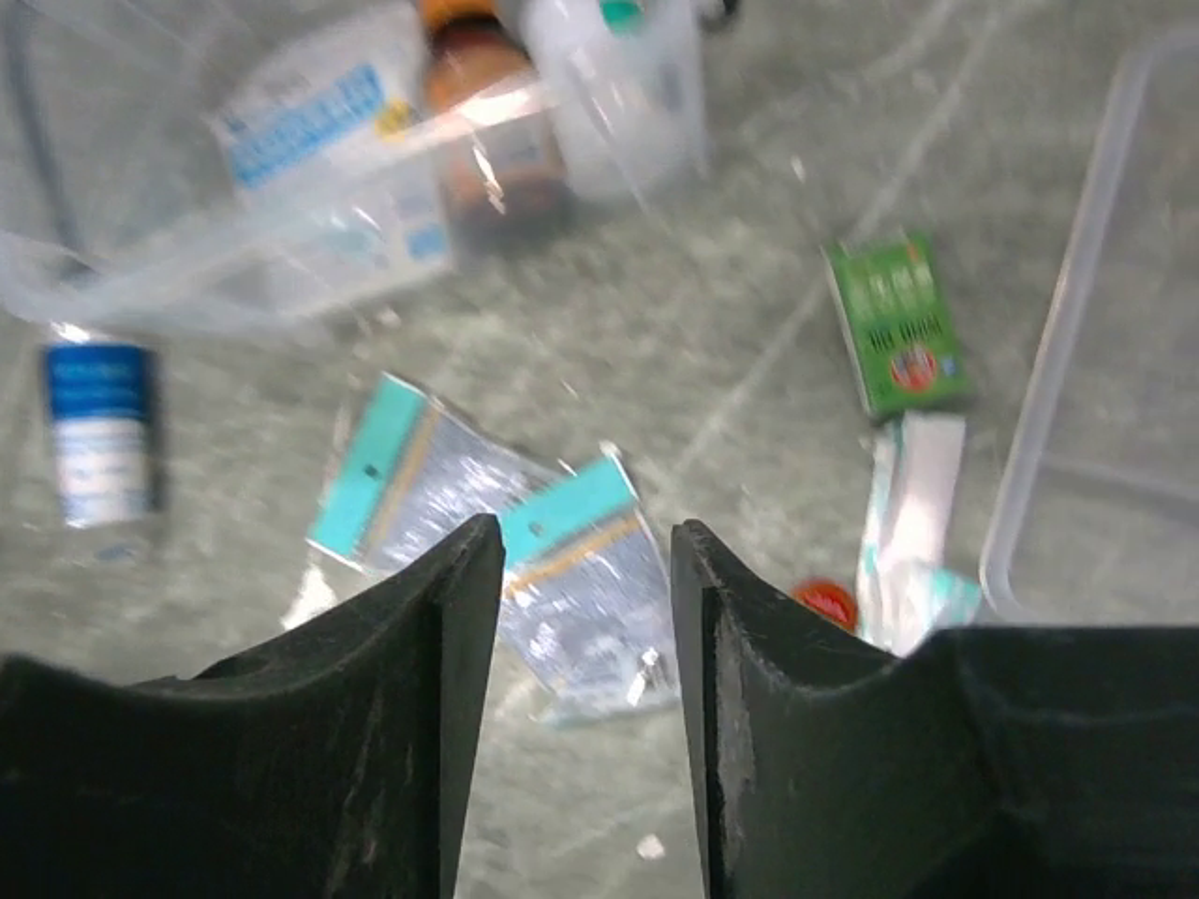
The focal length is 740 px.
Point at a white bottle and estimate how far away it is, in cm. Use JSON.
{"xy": [619, 60], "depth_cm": 25.0}
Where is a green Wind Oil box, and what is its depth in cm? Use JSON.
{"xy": [896, 326], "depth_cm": 25.5}
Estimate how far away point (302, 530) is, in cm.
32.1
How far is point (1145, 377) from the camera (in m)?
0.259
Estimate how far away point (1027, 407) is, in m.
0.266
